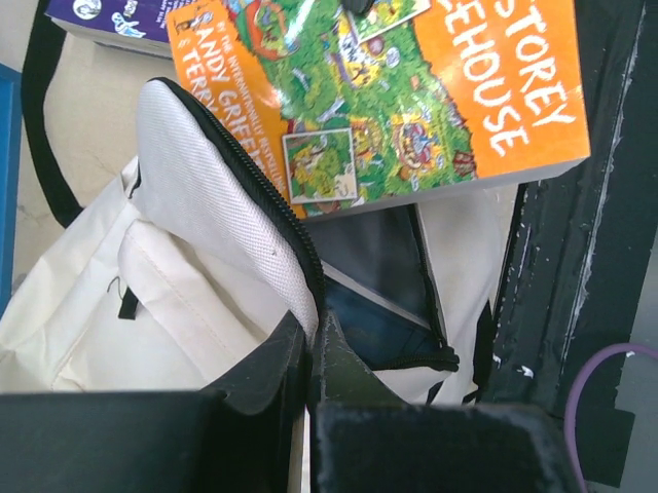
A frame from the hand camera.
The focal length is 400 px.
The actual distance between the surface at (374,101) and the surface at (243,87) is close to 3 inches.
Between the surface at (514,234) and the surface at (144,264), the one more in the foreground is the surface at (144,264).
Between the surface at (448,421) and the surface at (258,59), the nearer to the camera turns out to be the surface at (448,421).
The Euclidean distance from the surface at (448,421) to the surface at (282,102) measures 8 inches.
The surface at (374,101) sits 8 inches from the camera.
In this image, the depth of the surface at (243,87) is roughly 9 inches.
